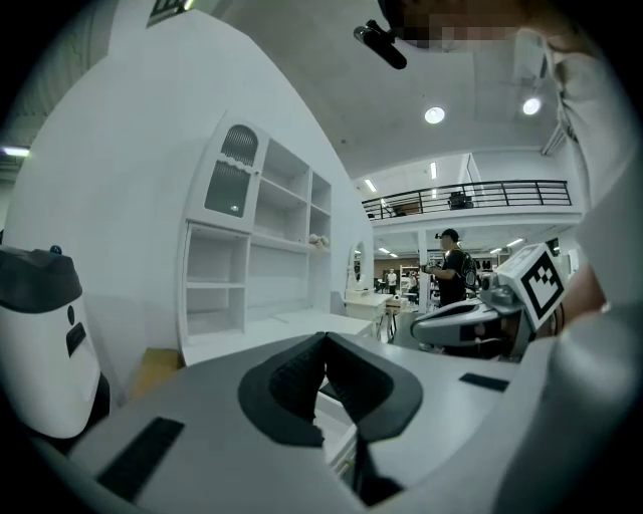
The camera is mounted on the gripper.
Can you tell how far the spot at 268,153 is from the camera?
approx. 903 mm
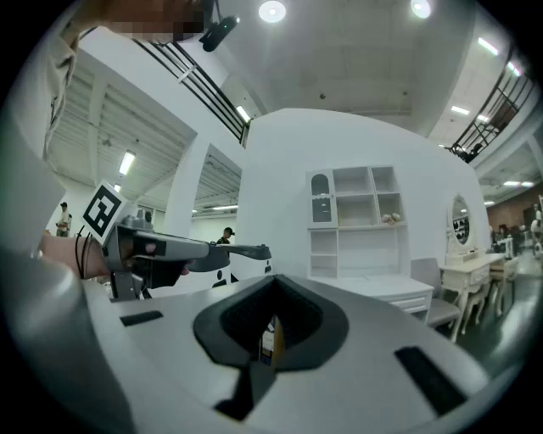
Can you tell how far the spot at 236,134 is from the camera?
approx. 2503 mm
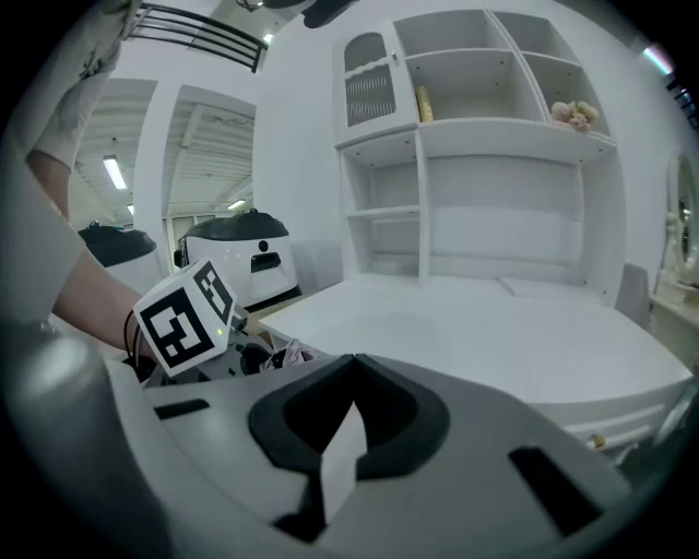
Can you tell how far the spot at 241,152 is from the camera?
approx. 2314 mm
